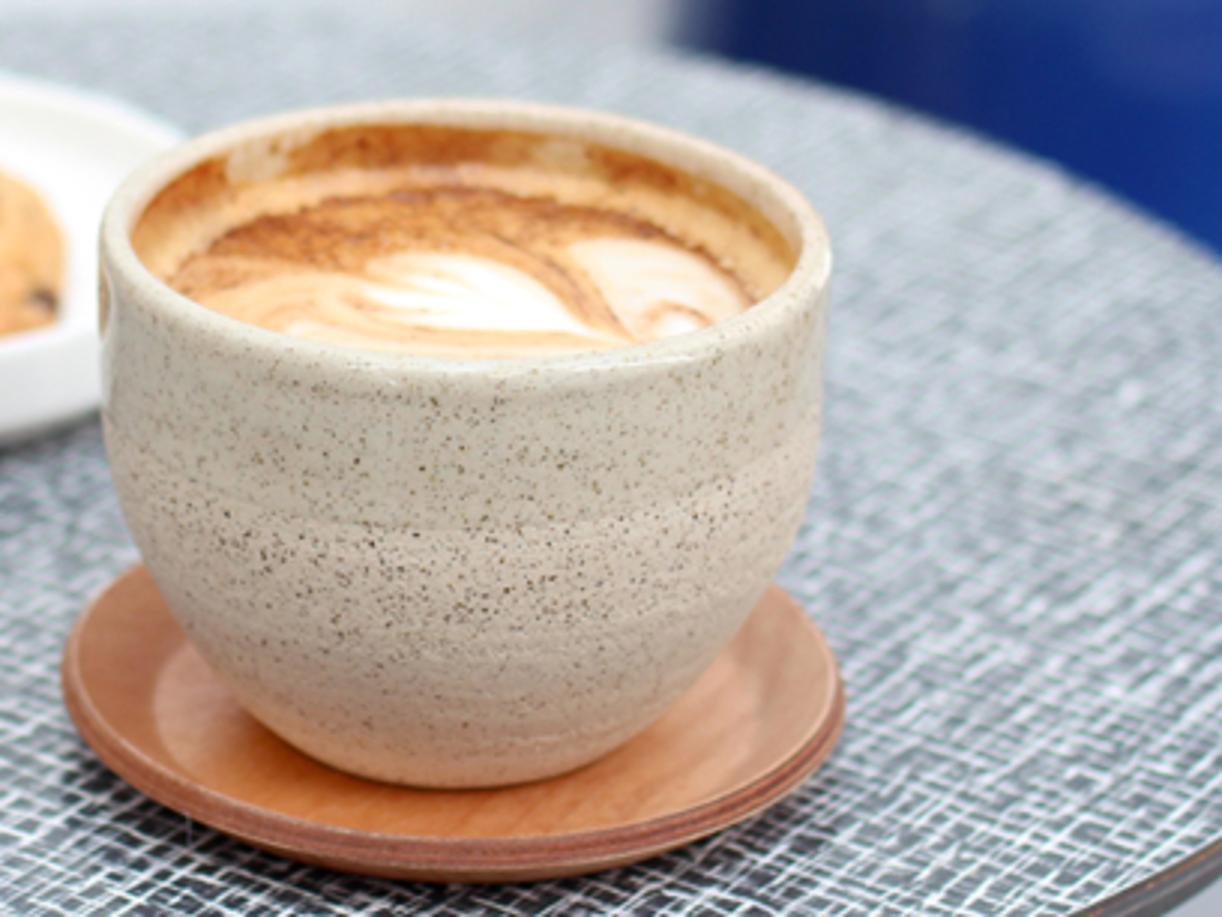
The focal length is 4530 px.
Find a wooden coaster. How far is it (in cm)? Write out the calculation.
Position in the image: (453, 828)
Edge pixels: (88, 741), (816, 765)
Size in the image = √((816 - 88)² + (765 - 741)²) = 728 px
Physical size ≈ 10.0 cm
Depth = focal length × physical size / size in the image = 4530 × 10.0 / 728 = 62.2 cm
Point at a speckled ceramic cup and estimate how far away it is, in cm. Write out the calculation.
Position in the image: (459, 489)
Edge pixels: (118, 483), (810, 489)
Size in the image = √((810 - 118)² + (489 - 483)²) = 692 px
Physical size ≈ 9.1 cm
Depth = focal length × physical size / size in the image = 4530 × 9.1 / 692 = 59.6 cm
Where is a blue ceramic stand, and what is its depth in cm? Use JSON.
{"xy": [1061, 19], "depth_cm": 112.1}
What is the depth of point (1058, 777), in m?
0.628
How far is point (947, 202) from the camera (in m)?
0.795
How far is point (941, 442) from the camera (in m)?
0.717
